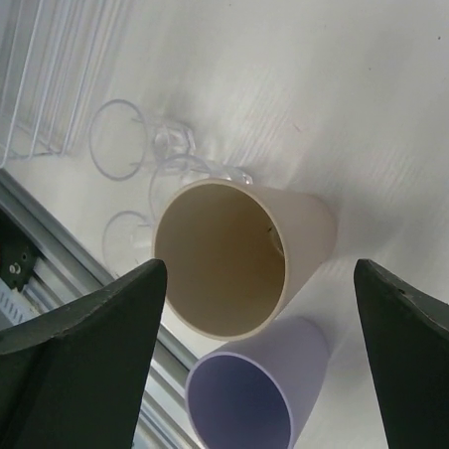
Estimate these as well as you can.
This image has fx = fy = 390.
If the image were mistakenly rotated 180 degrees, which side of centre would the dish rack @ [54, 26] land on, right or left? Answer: right
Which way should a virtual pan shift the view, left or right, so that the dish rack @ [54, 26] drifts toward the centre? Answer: left
